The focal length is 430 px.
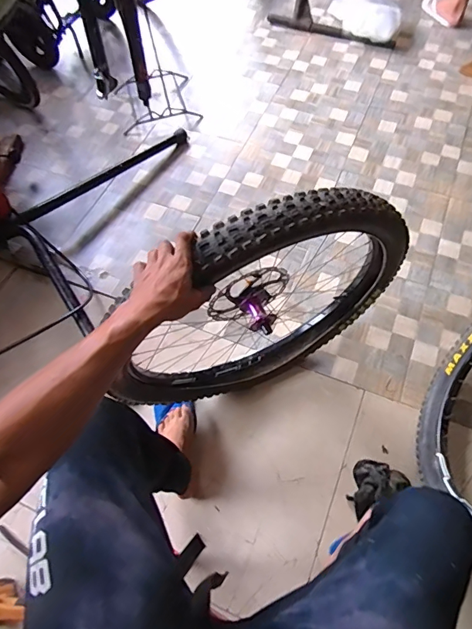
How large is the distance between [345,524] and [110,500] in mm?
632

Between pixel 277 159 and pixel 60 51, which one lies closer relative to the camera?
pixel 277 159

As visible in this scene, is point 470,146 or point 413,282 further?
point 470,146

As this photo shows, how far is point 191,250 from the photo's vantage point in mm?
605

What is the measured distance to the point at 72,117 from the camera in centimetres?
176.3

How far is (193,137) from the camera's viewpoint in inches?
65.25

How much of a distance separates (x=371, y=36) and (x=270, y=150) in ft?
2.612

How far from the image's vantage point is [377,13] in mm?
1838

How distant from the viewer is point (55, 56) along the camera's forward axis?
6.166 feet

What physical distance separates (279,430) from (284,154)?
1.039 metres

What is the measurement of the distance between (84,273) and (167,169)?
513 millimetres

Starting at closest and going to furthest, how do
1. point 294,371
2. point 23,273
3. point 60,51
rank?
point 294,371 < point 23,273 < point 60,51

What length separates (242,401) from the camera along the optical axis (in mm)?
1181

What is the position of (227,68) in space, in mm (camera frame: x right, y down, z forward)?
(-35, -1110, 1880)

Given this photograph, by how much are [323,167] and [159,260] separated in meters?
1.153

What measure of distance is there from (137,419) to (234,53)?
1.845 meters

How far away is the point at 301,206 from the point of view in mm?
631

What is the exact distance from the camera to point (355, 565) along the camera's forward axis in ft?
1.801

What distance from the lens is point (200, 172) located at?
5.175ft

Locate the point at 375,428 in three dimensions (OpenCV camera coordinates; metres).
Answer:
(0.371, 0.299, 1.118)

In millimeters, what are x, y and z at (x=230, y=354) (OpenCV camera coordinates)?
(-12, 104, 1144)

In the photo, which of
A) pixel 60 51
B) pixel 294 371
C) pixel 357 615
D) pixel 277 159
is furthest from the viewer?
pixel 60 51

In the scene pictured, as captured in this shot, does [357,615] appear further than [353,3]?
No
